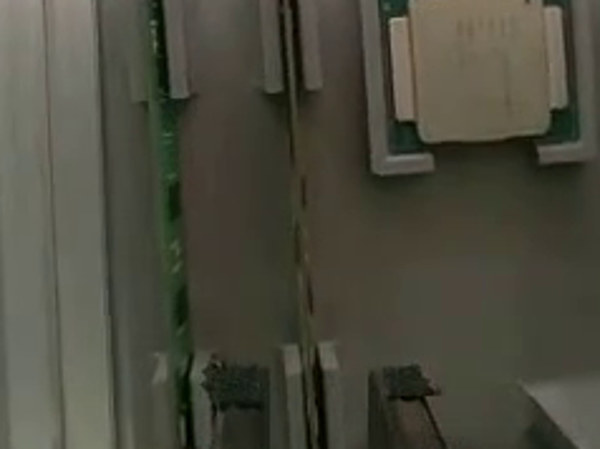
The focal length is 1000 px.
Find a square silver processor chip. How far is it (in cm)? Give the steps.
Position in the image: (477, 36)
Opposite edges: (411, 69), (549, 58)
Span in pixels = √((549 - 411)² + (69 - 58)²) = 138 px
True span ≈ 3.9 cm
Depth = focal length · true span / span in pixels = 1000 · 3.9 / 138 = 28.3 cm
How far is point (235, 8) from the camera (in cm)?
28.9
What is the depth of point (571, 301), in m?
0.29
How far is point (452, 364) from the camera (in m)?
0.29
